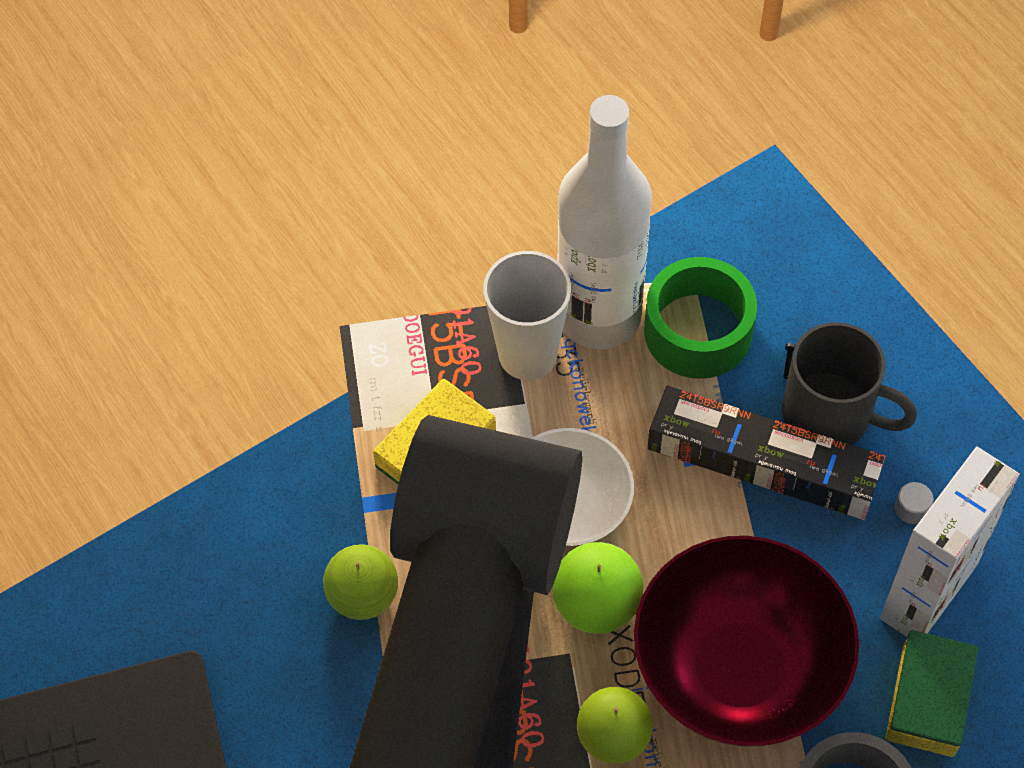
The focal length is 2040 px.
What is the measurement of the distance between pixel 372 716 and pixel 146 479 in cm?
165.0

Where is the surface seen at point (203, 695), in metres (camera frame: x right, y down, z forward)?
(-0.249, 0.251, 1.642)

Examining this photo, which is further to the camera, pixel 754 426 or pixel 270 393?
pixel 270 393

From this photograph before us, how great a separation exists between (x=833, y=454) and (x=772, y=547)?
113 mm

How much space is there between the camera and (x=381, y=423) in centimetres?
177.3

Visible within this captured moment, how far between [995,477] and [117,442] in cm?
151.3

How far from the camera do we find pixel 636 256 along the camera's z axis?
169.3cm

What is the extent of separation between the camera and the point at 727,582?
5.489ft

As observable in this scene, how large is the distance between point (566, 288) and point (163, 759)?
1.662ft

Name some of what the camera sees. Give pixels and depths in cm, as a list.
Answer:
- box [765, 452]: 171.3 cm
- bowl [746, 640]: 166.8 cm

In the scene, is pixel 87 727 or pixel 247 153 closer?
pixel 87 727

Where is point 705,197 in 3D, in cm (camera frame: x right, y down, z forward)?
(17.9, -17.3, 188.5)

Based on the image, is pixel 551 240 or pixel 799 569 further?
pixel 551 240

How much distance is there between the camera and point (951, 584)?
1601mm

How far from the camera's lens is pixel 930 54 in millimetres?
3065

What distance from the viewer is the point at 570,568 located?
163.7 centimetres

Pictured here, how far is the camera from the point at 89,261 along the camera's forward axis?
9.527 feet

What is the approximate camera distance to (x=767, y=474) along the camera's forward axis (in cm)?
171.6
